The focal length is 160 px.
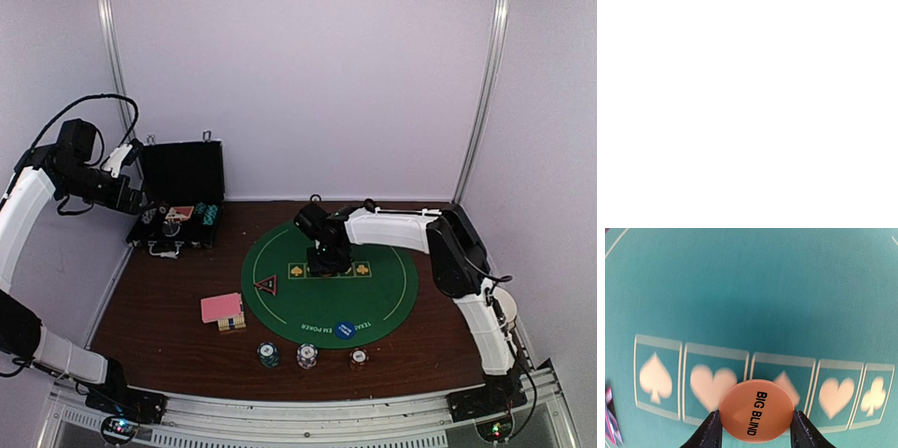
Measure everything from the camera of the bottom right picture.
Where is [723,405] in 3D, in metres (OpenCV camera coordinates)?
(-0.019, 0.043, 0.089)

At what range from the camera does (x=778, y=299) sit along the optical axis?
99mm

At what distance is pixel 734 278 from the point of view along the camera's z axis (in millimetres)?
98

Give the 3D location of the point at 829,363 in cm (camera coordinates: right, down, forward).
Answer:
(5.3, 1.9, 10.0)

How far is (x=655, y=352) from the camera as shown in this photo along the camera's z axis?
9.6 cm

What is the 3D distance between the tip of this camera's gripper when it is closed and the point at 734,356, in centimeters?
4.5

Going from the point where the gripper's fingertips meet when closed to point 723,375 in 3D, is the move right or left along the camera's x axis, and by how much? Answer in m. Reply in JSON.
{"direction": "left", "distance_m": 0.021}

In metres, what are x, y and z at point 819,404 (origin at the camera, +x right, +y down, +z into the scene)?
(0.048, 0.050, 0.100)

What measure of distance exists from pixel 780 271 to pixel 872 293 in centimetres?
8.3

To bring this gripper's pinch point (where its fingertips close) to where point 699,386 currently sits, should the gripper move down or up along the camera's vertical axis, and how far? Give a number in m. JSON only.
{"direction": "up", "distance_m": 0.021}

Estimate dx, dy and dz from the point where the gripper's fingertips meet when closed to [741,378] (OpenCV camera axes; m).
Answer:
(-0.009, -0.028, 0.006)

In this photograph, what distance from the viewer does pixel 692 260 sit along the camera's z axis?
0.097 metres

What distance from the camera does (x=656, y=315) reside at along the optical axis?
0.096 meters

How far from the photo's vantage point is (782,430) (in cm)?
9.0

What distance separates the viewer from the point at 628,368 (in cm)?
9.5

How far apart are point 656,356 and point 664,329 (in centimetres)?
2.1

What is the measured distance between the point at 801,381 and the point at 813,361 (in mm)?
16

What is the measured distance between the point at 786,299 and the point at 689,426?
0.116m

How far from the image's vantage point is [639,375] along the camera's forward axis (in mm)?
95

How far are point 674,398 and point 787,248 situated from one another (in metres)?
0.137

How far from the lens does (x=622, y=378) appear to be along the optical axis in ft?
0.311
